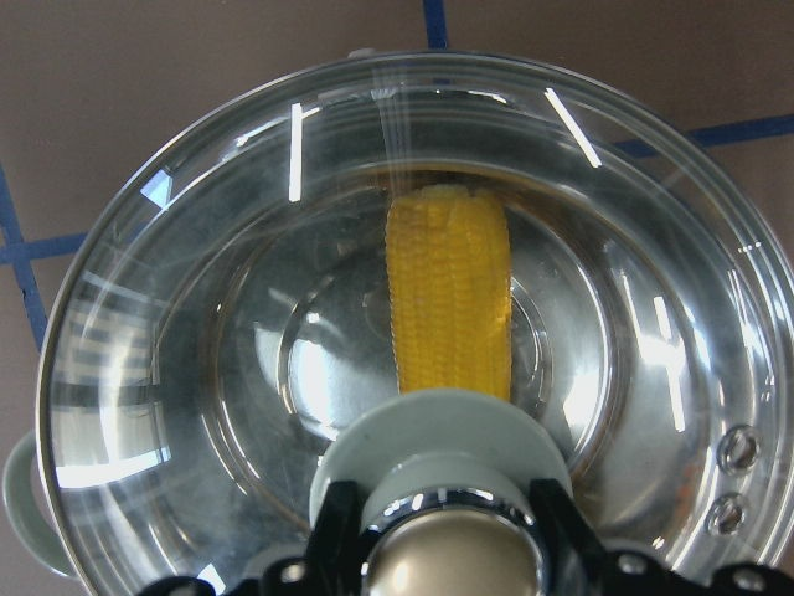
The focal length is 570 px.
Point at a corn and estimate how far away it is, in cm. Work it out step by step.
Location: (448, 245)
Edges: (389, 294), (508, 292)
Apparent span = √((508 - 389)² + (294 - 292)²) = 119 px
Physical span ≈ 4.8 cm
Depth = focal length × physical span / apparent span = 570 × 4.8 / 119 = 23.0 cm
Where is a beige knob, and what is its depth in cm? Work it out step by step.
Location: (453, 551)
Edges: (375, 552), (532, 552)
Apparent span = 532 - 375 = 157 px
Physical span ≈ 3.5 cm
Depth = focal length × physical span / apparent span = 570 × 3.5 / 157 = 12.7 cm
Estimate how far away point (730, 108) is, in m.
0.30
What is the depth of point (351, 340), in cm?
29.2
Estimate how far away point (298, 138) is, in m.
0.17
